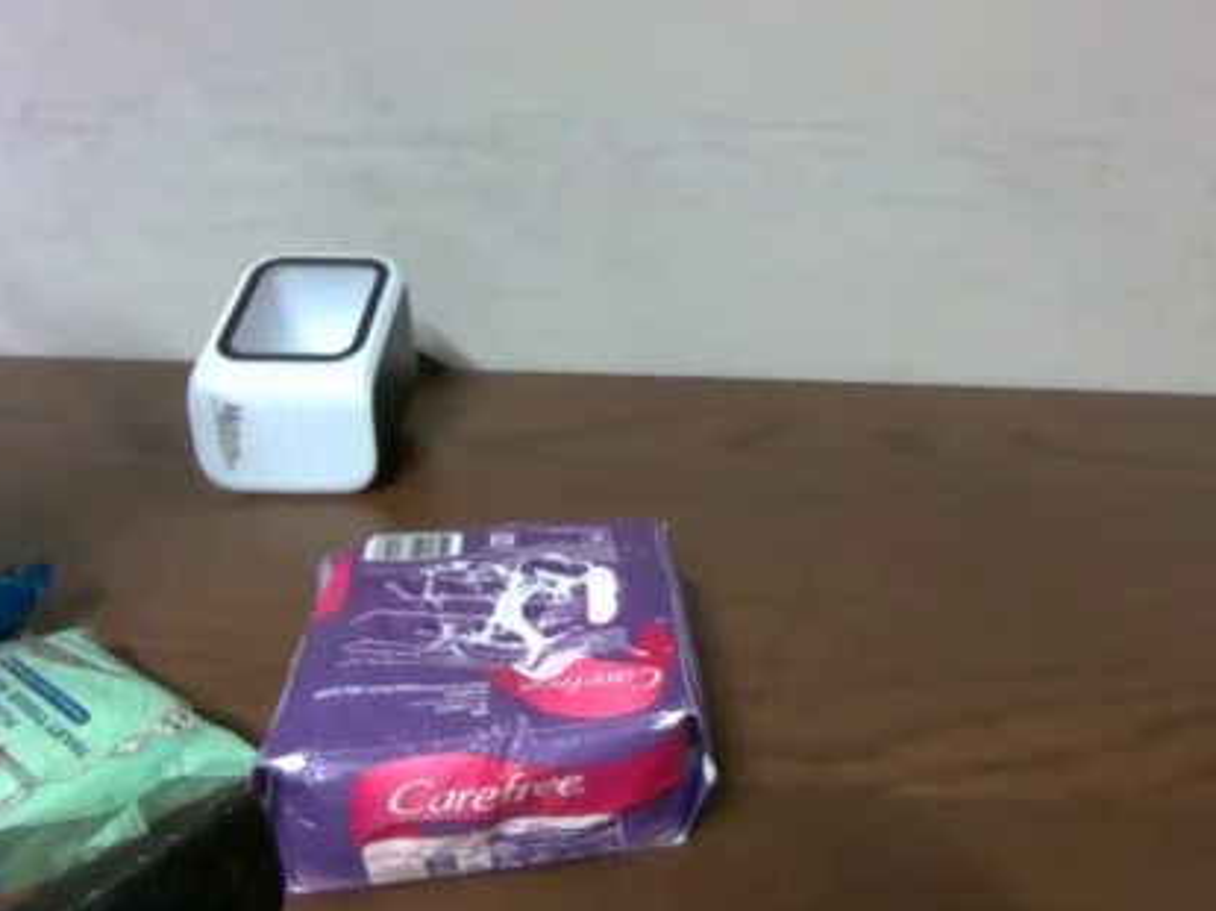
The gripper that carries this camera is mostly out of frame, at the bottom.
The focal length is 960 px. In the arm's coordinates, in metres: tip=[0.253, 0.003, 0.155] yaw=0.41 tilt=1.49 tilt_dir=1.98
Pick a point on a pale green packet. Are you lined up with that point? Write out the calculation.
Pale green packet: at (33, 750)
Where the gripper would land, going straight down: below the picture
Offset right in the picture ≈ -0.210 m
Offset up in the picture ≈ 0.146 m
Picture right, in the arm's axes = (cos(yaw), sin(yaw)) = (cos(0.41), sin(0.41)) = (0.917, 0.399)
Picture up, in the arm's axes = (-sin(yaw), cos(yaw)) = (-0.399, 0.917)
Move = offset right · picture right + offset up · picture up = -0.210 · (0.917, 0.399) + 0.146 · (-0.399, 0.917) = (-0.251, 0.050) m
Target = tip + move = (0.253, 0.003) + (-0.251, 0.050) = (0.002, 0.053) m
Length of the move = √((-0.251)² + 0.050²) = 0.256 m
Lined up (within 0.02 m)? 0.256 ≥ 0.02, so no
